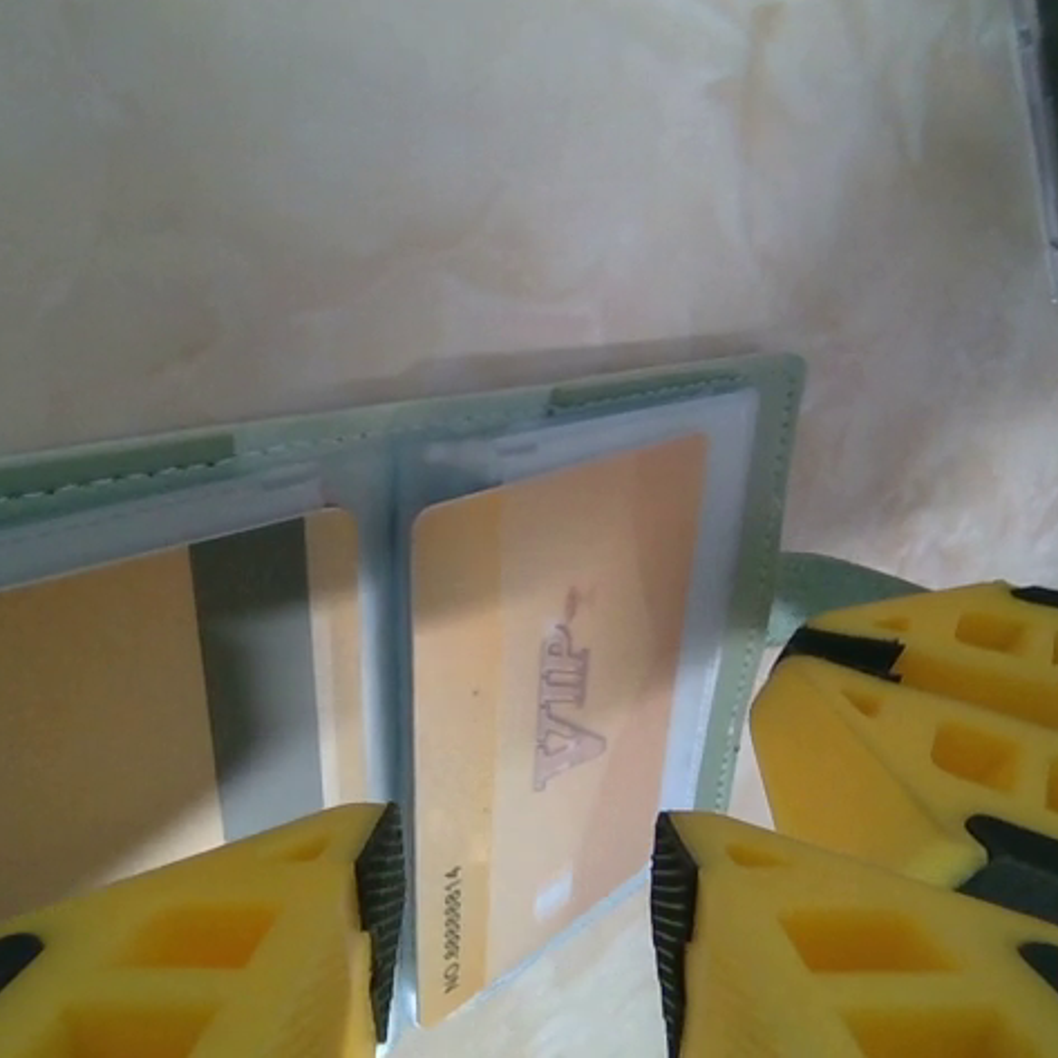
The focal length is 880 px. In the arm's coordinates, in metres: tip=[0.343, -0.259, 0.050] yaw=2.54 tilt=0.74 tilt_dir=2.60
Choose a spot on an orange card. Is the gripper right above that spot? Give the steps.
Orange card: at (558, 701)
Spot straight below the gripper: (390, 738)
Offset right in the picture ~ 0.029 m
Offset up in the picture ~ -0.007 m (as if seen from straight overhead; perspective puts the point's pixel above the landing spot)
Picture right, in the arm's axes = (cos(yaw), sin(yaw)) = (cos(2.54), sin(2.54)) = (-0.824, 0.566)
Picture up, in the arm's axes = (-sin(yaw), cos(yaw)) = (-0.566, -0.824)
Move = offset right * picture right + offset up * picture up = 0.029 * (-0.824, 0.566) + (-0.007) * (-0.566, -0.824) = (-0.020, 0.022) m
Goal = tip + move = (0.343, -0.259) + (-0.020, 0.022) = (0.323, -0.237) m
Distance to move = sqrt((-0.020)**2 + 0.022**2) = 0.030 m
Lined up (within 0.02 m)? 0.030 >= 0.02, so no
